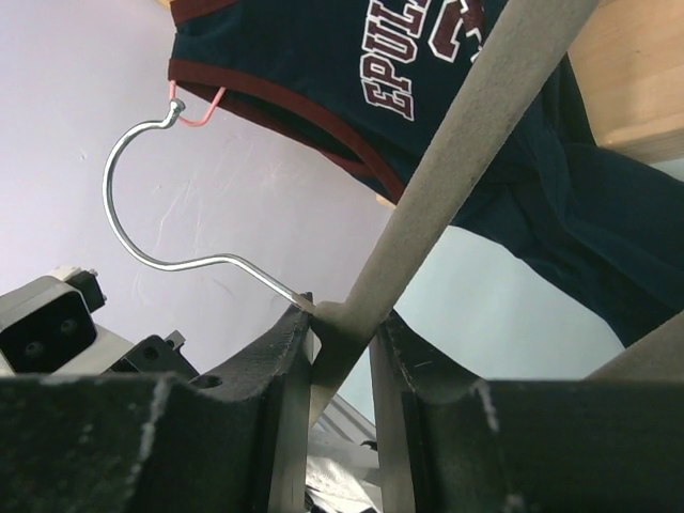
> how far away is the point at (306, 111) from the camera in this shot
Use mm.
395mm
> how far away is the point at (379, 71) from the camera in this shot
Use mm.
409mm
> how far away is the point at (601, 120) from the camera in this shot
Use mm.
459mm
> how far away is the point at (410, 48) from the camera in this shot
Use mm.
409mm
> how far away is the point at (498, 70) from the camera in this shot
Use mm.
90mm
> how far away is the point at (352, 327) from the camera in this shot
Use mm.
135mm
